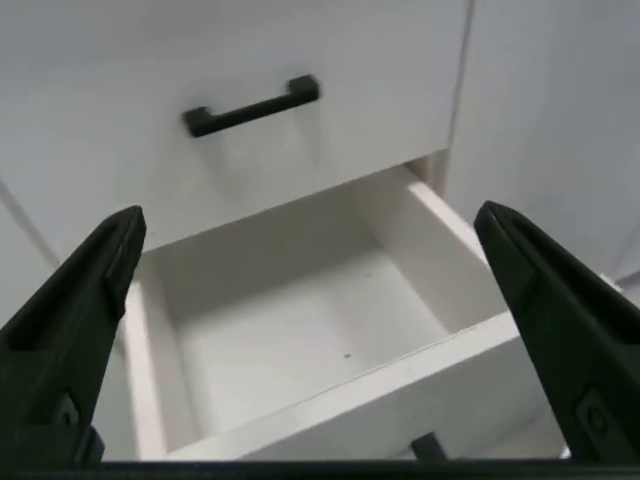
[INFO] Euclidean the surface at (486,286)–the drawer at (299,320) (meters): 0.213
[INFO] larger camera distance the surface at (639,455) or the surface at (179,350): surface at (179,350)
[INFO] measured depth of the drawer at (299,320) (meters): 0.515
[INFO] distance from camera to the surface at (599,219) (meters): 0.673
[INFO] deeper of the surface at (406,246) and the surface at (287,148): surface at (406,246)
